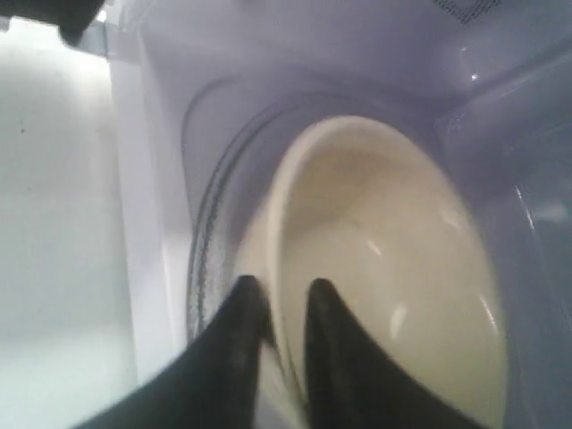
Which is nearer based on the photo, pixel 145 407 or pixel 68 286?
pixel 145 407

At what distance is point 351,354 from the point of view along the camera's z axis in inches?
3.18

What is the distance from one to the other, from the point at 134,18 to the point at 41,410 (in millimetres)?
163

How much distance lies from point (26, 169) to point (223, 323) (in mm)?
144

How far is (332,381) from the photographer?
2.95 inches

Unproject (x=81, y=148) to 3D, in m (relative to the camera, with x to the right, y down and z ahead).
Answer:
(-0.095, -0.022, 0.208)

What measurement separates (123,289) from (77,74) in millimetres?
109

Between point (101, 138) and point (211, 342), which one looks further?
point (101, 138)

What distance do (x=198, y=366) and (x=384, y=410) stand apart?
31mm

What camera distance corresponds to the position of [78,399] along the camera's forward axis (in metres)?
0.170

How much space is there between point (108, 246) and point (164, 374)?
141 mm

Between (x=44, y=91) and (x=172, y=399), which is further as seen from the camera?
(x=44, y=91)

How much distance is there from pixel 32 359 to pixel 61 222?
2.19 inches

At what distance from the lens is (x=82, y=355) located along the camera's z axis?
17.7 cm

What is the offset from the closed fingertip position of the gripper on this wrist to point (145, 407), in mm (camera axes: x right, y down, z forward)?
(-19, -2, -59)

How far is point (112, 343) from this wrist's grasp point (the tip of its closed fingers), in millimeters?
101

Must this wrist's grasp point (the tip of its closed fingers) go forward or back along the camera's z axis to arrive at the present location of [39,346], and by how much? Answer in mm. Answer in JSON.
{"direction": "forward", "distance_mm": 48}

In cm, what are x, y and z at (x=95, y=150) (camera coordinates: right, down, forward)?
(-9.1, -2.1, 21.2)

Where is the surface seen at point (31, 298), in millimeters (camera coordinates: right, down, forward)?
(-98, 40, 173)

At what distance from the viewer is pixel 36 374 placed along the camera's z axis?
0.164 metres

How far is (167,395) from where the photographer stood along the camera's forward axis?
0.215 ft

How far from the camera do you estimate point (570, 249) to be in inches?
11.22

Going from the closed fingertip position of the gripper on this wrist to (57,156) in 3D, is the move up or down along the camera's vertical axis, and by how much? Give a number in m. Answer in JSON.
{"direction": "up", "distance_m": 0.049}

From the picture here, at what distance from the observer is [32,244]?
0.591ft

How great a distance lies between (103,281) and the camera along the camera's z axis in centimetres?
19.2
